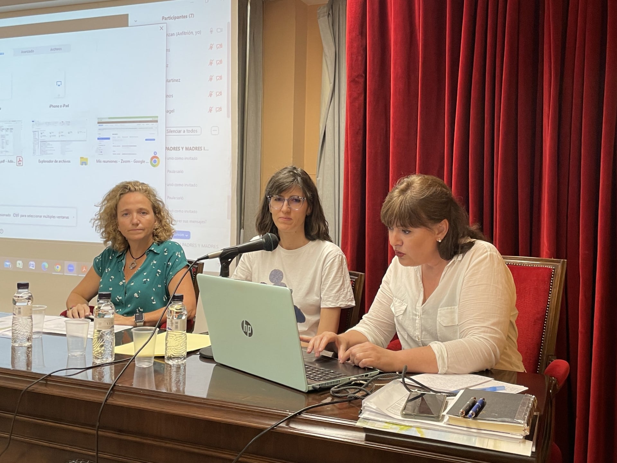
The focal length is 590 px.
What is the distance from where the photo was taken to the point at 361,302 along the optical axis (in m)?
2.76

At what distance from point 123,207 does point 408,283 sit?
1258 millimetres

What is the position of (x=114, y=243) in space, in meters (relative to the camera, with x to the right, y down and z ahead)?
(-0.82, 0.05, 2.49)

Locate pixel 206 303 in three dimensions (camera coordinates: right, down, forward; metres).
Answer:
(-0.25, 0.17, 1.44)

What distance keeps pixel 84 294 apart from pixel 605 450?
7.00ft

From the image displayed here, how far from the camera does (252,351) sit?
4.43 ft

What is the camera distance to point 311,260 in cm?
223

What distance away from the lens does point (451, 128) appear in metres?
2.47

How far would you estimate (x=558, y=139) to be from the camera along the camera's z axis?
224 cm

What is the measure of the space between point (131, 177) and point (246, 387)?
2293 millimetres

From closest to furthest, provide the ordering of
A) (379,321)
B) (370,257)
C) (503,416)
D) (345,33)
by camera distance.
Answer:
(503,416), (379,321), (370,257), (345,33)

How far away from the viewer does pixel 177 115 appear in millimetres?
3205

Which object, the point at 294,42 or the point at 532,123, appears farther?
the point at 294,42

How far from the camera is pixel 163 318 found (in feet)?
7.22

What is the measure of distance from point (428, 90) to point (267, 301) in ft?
5.17

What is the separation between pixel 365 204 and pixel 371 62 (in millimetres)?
639

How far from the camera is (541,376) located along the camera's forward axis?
1435 mm

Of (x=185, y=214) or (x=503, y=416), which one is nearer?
(x=503, y=416)

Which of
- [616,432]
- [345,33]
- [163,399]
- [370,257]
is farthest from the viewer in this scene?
[345,33]

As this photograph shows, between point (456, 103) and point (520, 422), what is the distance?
1.72 metres

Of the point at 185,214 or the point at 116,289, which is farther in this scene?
the point at 185,214

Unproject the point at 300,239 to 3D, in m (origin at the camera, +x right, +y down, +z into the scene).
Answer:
(-0.03, 0.03, 2.27)

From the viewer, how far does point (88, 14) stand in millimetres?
3350
